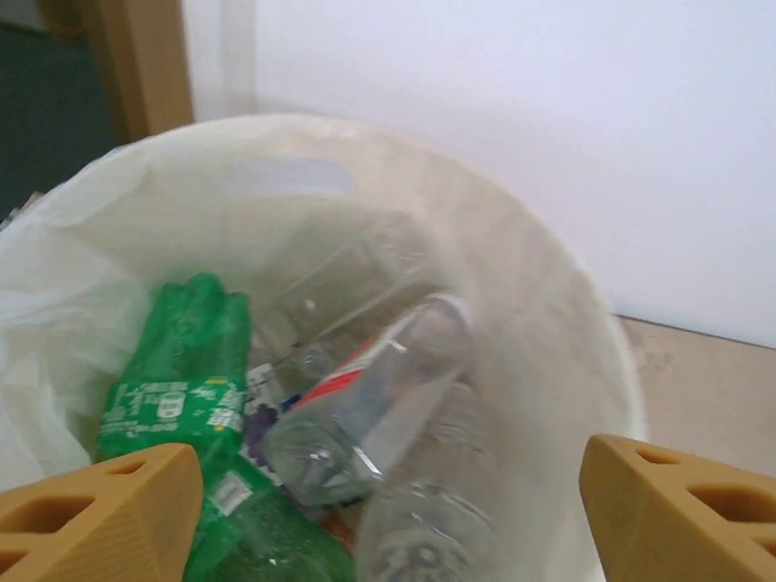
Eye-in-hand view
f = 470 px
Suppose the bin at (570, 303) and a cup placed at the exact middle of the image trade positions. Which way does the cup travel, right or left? Right.
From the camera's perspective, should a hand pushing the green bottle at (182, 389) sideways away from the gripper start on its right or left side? Right.
